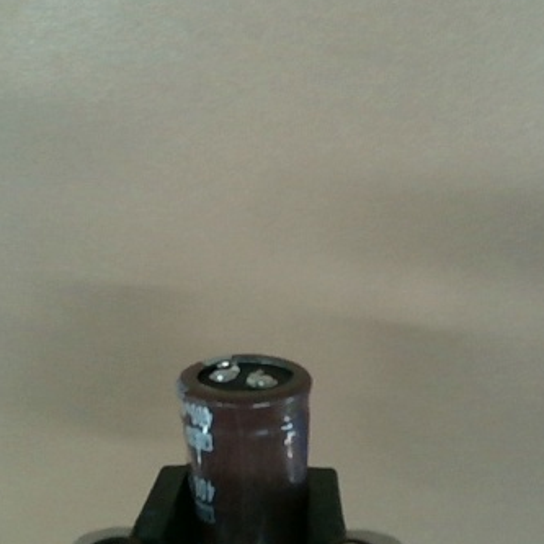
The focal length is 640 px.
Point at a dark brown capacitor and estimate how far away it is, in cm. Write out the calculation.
Position in the image: (244, 495)
Endpoints: (195, 503), (307, 503)
Size in the image = 307 − 195 = 112 px
Physical size ≈ 2.4 cm
Depth = focal length × physical size ÷ size in the image = 640 × 2.4 ÷ 112 = 13.7 cm
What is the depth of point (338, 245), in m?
0.23
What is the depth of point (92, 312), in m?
0.24
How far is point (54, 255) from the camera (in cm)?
23.3
